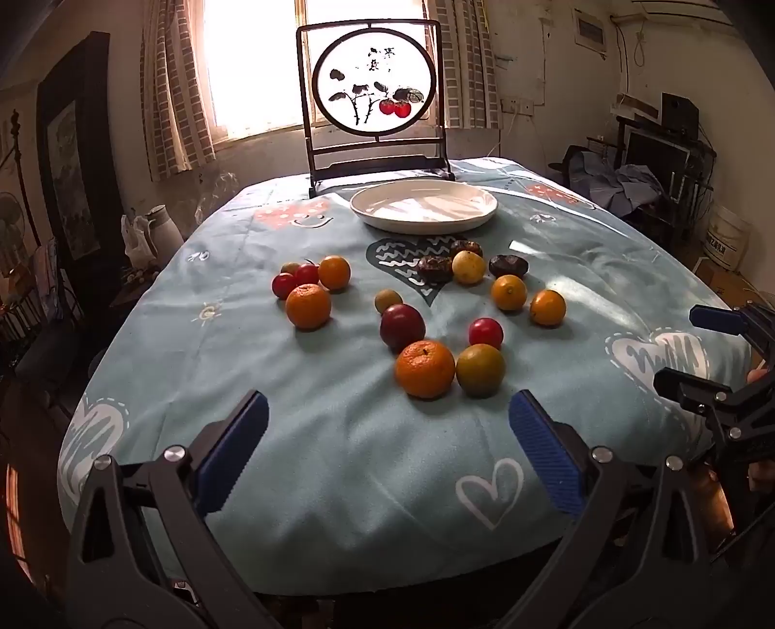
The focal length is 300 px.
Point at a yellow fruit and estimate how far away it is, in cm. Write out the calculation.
Location: (469, 267)
Edge pixels: (452, 260), (483, 276)
Size in pixels = sqrt((483 - 452)^2 + (276 - 260)^2) = 35 px
Physical size ≈ 3.9 cm
Distance from the camera = focal length * physical size / size in pixels = 300 * 3.9 / 35 = 33.4 cm
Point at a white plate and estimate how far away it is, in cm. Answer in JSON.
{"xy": [407, 206], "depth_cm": 53.5}
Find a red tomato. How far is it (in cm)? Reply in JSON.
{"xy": [485, 330], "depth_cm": 24.0}
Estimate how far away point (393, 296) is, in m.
0.292
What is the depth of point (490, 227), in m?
0.449
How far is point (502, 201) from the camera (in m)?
0.541
